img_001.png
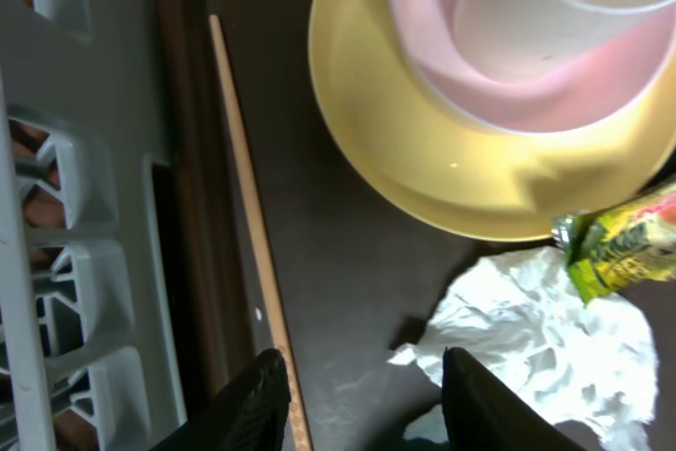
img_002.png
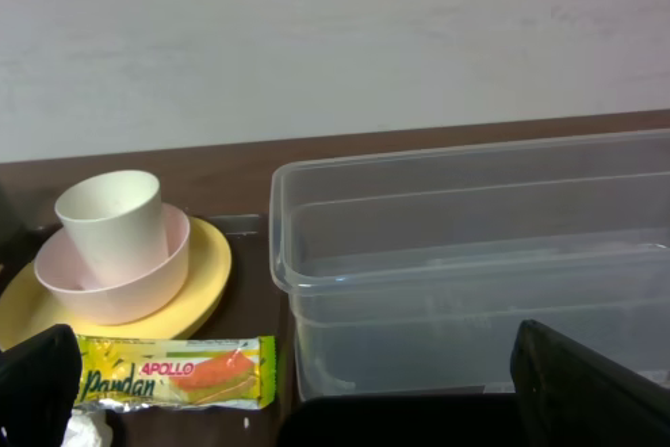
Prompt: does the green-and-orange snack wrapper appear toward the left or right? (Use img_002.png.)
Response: left

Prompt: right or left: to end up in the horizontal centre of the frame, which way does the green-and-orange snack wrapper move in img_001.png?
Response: left

